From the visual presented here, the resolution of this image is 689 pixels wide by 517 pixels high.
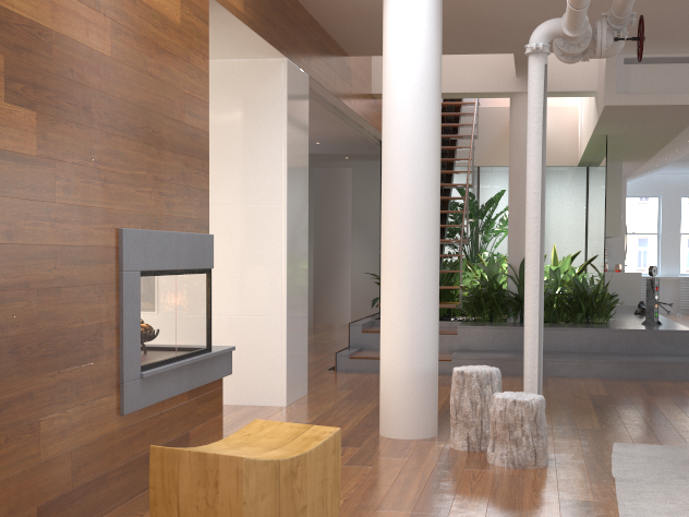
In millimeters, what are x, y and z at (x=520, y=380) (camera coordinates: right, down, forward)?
(1432, 988, 7760)

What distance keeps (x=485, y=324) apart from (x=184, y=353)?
4.84 metres

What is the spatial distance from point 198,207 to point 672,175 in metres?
14.3

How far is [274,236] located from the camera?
6.40 metres

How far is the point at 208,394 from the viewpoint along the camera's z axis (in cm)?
487

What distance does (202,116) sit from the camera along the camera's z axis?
478cm

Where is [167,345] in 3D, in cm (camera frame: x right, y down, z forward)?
(-78, 39, 434)

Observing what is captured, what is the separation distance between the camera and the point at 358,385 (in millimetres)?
7419

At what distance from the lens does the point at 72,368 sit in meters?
3.47

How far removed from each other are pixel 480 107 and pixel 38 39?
10.8m

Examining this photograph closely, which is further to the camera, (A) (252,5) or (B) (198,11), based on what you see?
(A) (252,5)

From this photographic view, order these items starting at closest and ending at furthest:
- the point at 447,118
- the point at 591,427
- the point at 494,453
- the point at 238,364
the point at 494,453 < the point at 591,427 < the point at 238,364 < the point at 447,118

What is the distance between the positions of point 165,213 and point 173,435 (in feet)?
3.30

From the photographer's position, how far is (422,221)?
5233 millimetres

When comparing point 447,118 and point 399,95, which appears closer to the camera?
point 399,95

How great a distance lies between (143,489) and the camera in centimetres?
407

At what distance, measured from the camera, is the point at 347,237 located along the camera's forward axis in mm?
14161

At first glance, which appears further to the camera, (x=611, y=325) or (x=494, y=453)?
(x=611, y=325)

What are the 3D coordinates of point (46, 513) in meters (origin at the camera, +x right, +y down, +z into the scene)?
(-1.00, 0.86, 3.28)

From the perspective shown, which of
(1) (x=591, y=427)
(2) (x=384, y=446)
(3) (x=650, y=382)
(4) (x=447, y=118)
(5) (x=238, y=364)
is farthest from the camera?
(4) (x=447, y=118)

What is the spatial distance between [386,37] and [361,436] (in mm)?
2185

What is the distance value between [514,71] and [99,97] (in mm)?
6208

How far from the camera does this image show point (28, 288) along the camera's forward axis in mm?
3183
